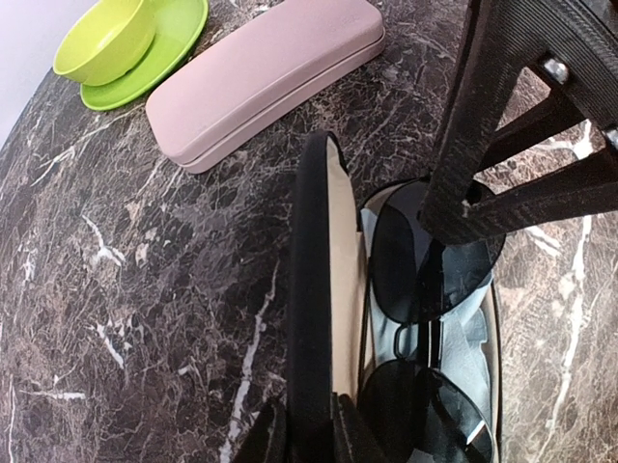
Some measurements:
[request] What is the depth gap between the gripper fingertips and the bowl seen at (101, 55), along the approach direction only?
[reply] 18.5 centimeters.
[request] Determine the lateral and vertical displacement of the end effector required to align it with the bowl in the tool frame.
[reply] 16.4 centimeters left / 13.4 centimeters up.
